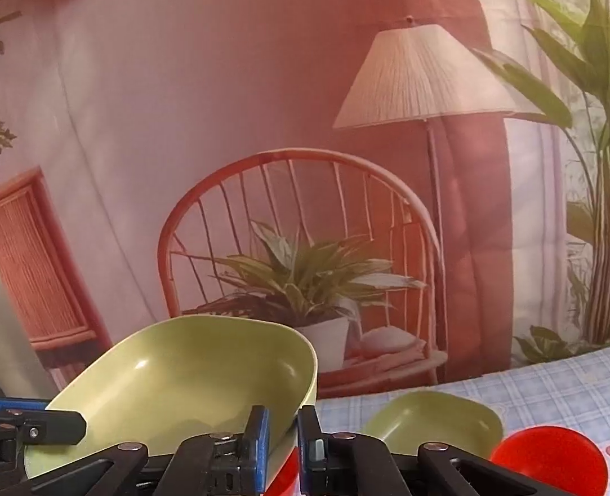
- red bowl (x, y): (550, 460)
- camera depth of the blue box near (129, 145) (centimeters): No blue box visible
